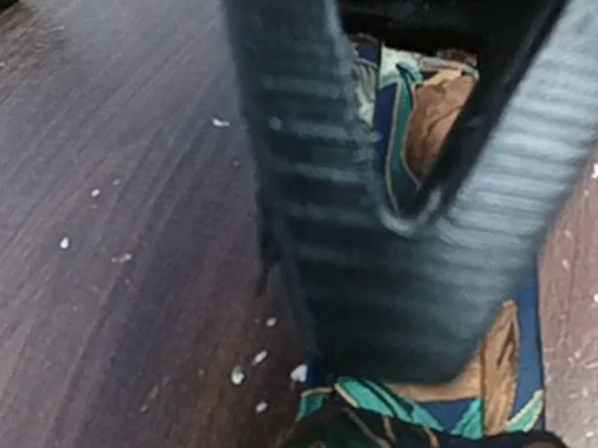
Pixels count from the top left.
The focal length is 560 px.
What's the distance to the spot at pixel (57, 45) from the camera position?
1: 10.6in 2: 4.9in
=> 1
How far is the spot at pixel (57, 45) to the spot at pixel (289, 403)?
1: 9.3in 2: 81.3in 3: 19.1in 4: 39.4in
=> 1
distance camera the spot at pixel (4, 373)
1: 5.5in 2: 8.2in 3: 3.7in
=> 1
